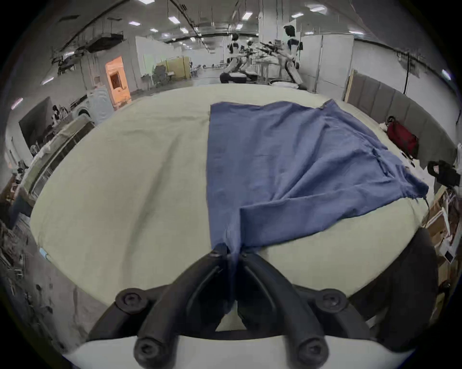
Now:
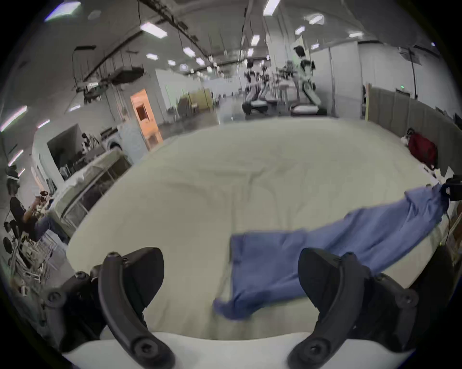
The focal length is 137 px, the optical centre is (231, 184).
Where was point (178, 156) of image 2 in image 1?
[139, 110]
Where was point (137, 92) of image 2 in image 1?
[113, 59]
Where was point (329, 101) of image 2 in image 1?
[311, 84]
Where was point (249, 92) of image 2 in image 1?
[229, 63]
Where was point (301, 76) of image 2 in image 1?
[286, 54]
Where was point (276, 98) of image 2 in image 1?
[256, 73]
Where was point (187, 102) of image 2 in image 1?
[163, 69]
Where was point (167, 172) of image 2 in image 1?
[123, 124]
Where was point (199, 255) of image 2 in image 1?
[127, 192]
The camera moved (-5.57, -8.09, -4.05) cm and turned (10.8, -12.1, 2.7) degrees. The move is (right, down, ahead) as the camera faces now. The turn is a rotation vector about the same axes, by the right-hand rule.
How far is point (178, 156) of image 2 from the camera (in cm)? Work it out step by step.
In image 1: (139, 110)
Lens distortion: too large to triangulate
Depth ≈ 66.6 cm
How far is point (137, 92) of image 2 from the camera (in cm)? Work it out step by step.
In image 1: (113, 59)
Lens distortion: too large to triangulate
Depth ≈ 481.3 cm
